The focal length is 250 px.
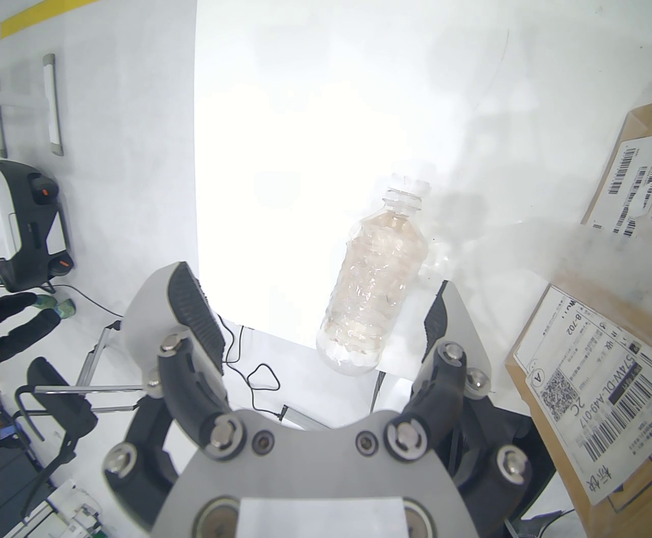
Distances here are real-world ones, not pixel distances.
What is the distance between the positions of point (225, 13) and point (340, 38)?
0.12m

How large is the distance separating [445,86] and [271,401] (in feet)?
4.52

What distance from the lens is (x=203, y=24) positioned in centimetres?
22.1

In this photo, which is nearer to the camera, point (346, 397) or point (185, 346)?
point (185, 346)

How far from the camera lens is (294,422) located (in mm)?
1171

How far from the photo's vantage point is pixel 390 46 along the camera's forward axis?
18.6 centimetres

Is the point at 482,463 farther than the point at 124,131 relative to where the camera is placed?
No

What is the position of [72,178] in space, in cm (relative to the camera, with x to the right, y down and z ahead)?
(-134.1, -50.9, 123.8)

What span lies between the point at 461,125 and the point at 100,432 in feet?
10.52

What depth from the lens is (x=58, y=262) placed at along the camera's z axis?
141.6 cm

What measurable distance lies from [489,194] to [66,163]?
6.218 feet

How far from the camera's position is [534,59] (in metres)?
0.16

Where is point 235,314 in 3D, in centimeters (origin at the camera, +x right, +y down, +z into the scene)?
(-11.1, 5.8, 33.1)

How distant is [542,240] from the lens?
0.647 ft

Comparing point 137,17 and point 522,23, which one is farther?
point 137,17

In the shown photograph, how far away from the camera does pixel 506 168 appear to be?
0.622 feet

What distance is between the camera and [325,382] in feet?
3.60

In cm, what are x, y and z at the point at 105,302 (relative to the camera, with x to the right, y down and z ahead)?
(-134.3, 19.5, 147.7)

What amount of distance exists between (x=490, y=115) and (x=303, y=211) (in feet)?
0.58

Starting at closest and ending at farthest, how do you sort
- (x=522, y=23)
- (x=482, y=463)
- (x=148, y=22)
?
(x=482, y=463)
(x=522, y=23)
(x=148, y=22)

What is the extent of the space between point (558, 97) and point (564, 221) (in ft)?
0.32

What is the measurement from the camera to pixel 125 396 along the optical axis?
166.5cm

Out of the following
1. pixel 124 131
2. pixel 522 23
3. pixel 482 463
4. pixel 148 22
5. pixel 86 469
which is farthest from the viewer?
pixel 86 469
